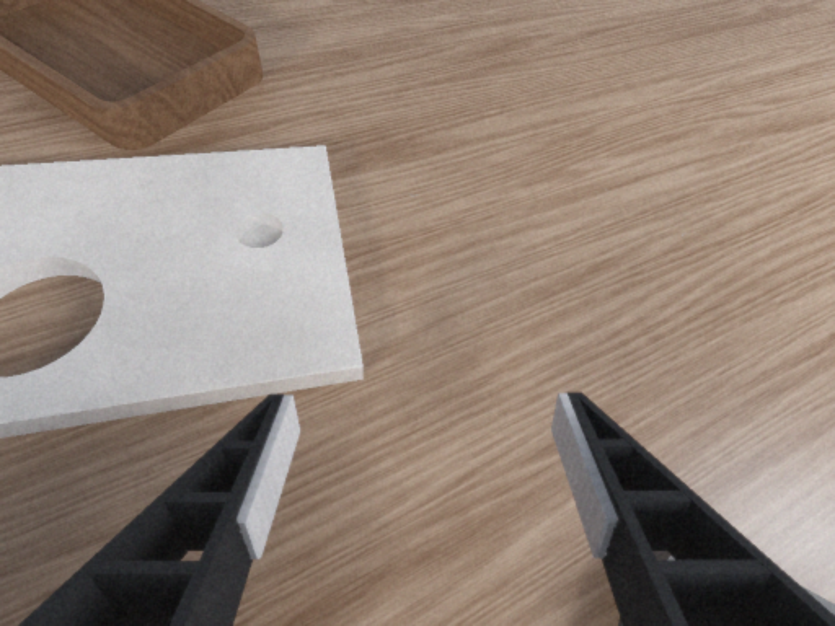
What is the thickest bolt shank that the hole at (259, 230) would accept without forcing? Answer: 18 mm
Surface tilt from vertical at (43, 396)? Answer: 90 deg
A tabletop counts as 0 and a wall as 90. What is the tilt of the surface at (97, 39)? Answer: 0 deg
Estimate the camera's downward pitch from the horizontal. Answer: 58 deg
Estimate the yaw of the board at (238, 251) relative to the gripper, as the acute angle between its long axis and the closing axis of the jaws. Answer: 12 deg
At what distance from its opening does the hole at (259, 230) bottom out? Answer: 7 mm
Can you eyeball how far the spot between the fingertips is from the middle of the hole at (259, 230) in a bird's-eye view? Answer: 103 mm
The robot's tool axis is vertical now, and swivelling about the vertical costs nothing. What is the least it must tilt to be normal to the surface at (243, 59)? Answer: 89 deg
